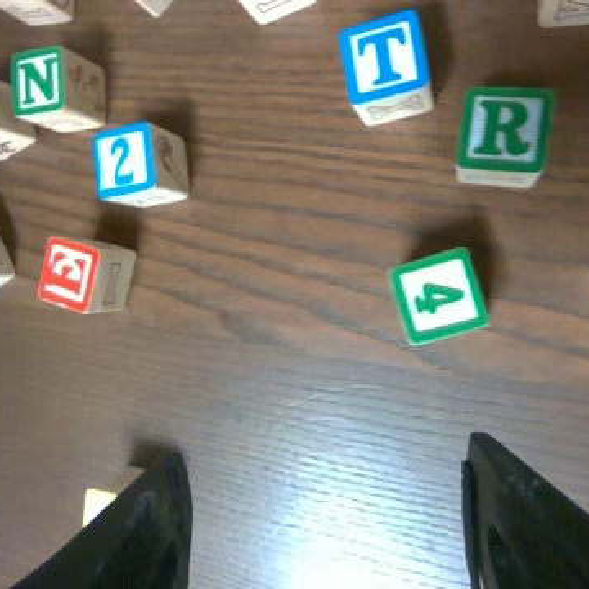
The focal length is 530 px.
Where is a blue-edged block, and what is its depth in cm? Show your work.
Location: (380, 43)
Opposite edges: (345, 76), (427, 60)
Apparent size = √((427 − 345)² + (76 − 60)²) = 84 px
Physical size ≈ 3.1 cm
Distance = focal length × physical size ÷ apparent size = 530 × 3.1 ÷ 84 = 19.6 cm
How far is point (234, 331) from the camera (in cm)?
25.3
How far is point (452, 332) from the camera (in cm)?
19.5
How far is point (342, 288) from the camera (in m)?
0.237
